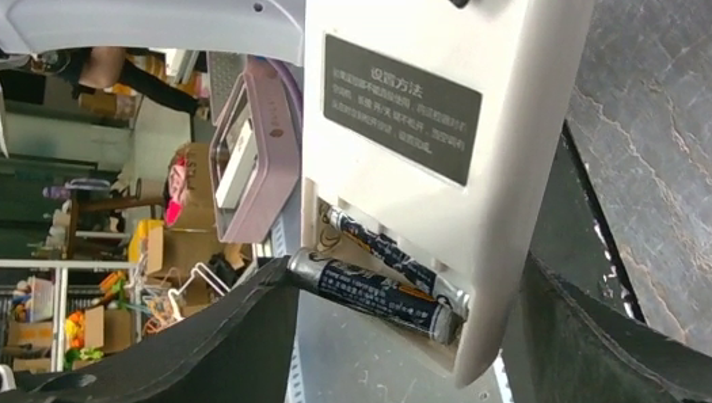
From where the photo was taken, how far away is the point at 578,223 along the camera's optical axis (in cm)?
36.7

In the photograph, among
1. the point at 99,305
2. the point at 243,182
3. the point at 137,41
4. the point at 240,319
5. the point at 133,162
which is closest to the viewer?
the point at 240,319

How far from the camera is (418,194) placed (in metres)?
0.11

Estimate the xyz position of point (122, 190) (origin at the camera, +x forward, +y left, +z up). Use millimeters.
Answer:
(4863, 1844, 87)

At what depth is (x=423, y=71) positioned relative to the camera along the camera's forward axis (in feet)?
0.32

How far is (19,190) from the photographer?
510.1cm

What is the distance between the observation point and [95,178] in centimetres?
509.5

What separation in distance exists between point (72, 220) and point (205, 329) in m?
4.98

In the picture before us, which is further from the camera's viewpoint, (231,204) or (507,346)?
(231,204)

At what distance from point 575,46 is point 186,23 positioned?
32.0 cm

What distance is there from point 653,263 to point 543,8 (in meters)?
0.29

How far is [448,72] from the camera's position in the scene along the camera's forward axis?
0.09m

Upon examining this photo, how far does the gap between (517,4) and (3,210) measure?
573.5 cm

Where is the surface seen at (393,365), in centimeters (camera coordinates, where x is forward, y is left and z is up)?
(54.3, -3.6, -15.2)

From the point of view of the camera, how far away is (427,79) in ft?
0.32

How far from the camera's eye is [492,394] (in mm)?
422

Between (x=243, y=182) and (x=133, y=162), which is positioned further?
(x=133, y=162)

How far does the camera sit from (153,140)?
4864mm

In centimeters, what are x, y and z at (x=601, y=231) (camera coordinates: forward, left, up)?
(35.3, -15.4, -1.9)

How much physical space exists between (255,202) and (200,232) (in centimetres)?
238.4

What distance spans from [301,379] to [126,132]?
5.19 metres

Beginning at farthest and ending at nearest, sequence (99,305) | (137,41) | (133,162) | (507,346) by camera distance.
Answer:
1. (133,162)
2. (99,305)
3. (507,346)
4. (137,41)

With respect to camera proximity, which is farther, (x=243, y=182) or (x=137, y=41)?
(x=243, y=182)
